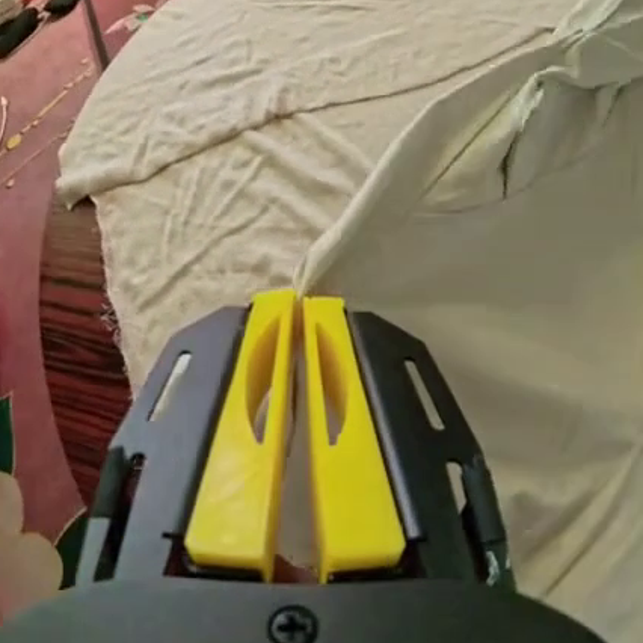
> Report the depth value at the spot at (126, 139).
42.5 cm
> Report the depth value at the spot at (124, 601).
4.8 cm
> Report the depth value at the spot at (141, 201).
39.3 cm
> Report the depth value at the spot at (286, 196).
37.6 cm
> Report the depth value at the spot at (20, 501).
39.5 cm
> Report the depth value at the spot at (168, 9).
52.0 cm
